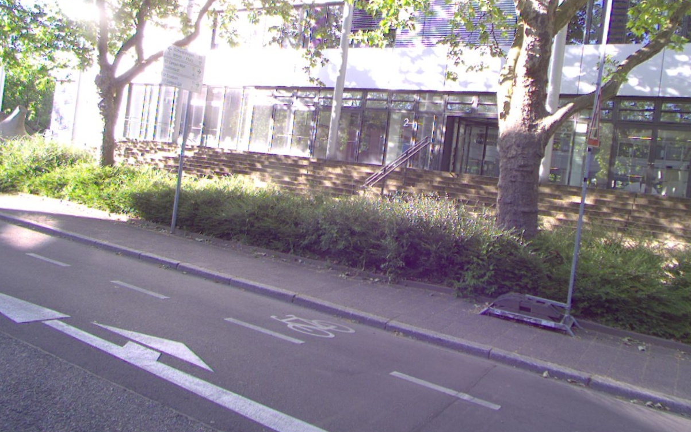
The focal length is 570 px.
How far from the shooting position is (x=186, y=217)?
37.5ft

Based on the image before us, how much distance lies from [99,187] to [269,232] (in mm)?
5140

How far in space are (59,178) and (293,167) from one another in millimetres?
8249

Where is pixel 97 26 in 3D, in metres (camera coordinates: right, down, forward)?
(-7.23, -5.31, 16.26)

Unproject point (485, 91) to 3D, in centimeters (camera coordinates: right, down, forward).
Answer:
(533, -455, 2135)

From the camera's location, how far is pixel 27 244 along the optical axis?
904 cm

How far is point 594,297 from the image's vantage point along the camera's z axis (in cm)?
752

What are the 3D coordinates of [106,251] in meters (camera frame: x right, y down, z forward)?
(-4.01, 0.56, 9.53)

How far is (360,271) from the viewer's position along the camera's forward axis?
9.28m

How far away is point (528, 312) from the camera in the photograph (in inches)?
290

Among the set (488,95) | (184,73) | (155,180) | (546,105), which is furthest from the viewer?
(488,95)

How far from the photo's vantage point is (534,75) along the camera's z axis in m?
8.50

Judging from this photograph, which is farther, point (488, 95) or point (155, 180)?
point (488, 95)

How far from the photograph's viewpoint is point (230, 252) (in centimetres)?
1017

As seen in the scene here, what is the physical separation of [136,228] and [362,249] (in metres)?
5.16

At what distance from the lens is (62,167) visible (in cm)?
1488

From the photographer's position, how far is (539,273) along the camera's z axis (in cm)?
799

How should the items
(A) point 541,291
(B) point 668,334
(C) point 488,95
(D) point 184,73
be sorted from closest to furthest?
1. (B) point 668,334
2. (A) point 541,291
3. (D) point 184,73
4. (C) point 488,95

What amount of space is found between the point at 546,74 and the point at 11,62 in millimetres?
20562

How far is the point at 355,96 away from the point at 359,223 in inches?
835

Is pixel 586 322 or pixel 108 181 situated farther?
pixel 108 181

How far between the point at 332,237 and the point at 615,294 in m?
4.26

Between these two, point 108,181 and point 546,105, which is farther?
point 108,181
